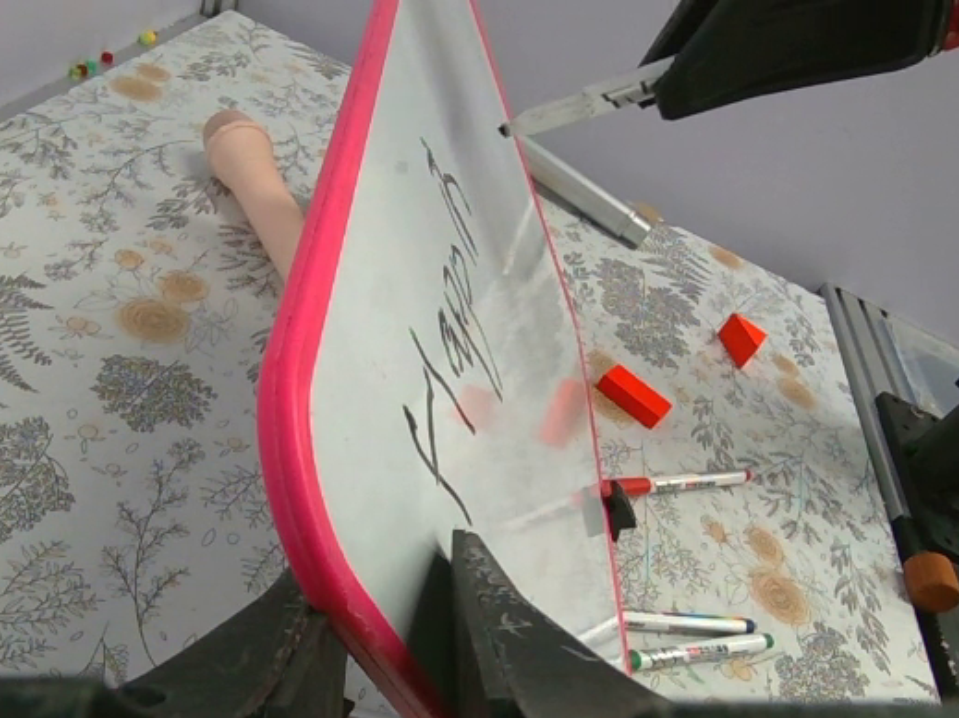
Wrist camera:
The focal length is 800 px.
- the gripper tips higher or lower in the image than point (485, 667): higher
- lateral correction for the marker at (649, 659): right
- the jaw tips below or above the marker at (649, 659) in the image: above
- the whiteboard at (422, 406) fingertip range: 1.2 inches
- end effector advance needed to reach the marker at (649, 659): 3.8 inches
